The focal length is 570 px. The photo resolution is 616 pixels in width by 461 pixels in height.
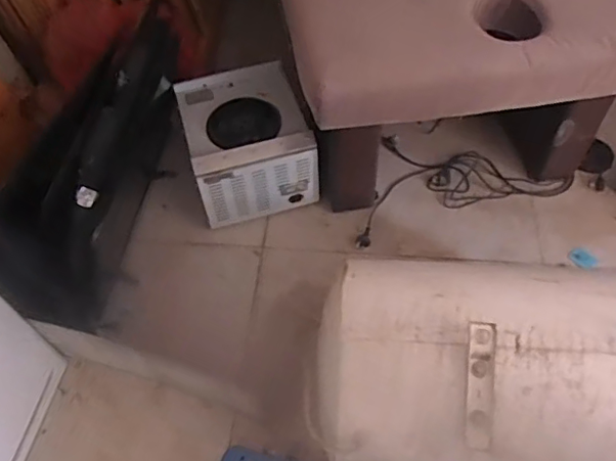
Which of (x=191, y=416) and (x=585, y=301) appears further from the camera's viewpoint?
(x=191, y=416)

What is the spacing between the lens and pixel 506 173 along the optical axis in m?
1.679

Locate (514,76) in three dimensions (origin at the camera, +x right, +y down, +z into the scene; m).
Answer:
(0.395, -0.296, 1.098)

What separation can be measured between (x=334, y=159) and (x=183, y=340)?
639mm

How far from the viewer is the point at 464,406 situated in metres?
0.959

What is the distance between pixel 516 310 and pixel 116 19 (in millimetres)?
1380

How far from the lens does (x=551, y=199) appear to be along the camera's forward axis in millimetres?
1628

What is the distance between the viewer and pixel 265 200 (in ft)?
5.266

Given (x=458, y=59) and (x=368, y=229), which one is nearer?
(x=458, y=59)

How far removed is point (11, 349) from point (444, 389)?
3.320ft

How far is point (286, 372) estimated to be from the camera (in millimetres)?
1363

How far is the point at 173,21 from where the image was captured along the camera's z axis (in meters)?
1.768

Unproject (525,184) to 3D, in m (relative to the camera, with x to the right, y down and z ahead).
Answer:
(0.627, -0.133, 1.653)

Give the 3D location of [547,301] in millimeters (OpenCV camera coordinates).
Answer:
(430, 127, 1029)

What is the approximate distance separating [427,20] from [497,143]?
29.45 inches

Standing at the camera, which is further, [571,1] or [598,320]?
[571,1]

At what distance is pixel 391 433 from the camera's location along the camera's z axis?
0.973 m

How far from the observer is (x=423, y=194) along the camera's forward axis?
5.499ft

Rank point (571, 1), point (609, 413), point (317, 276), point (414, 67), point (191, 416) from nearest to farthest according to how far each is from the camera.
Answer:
point (609, 413) < point (414, 67) < point (571, 1) < point (191, 416) < point (317, 276)

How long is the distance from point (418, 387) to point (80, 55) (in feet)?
4.667

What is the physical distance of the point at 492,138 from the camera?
5.723 ft

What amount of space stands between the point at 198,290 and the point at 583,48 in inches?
39.40

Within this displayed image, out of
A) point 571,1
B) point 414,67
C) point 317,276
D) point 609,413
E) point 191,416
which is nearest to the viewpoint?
point 609,413
